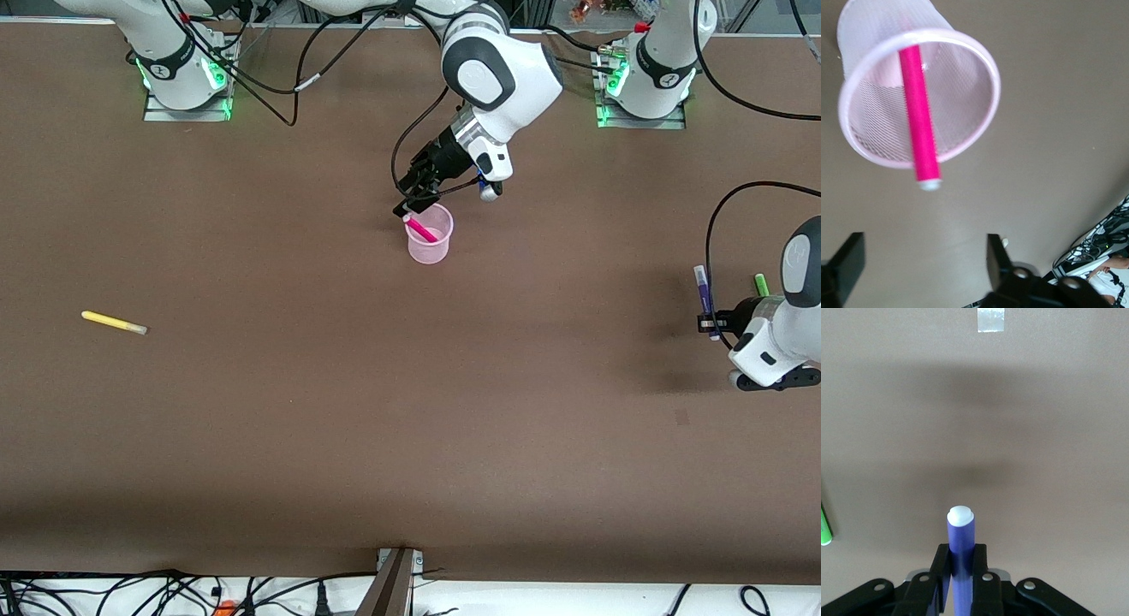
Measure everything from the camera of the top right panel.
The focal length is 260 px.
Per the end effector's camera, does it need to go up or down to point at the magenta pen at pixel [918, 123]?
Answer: The answer is up.
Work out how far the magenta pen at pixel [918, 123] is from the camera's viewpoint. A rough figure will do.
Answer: Around 15 centimetres.
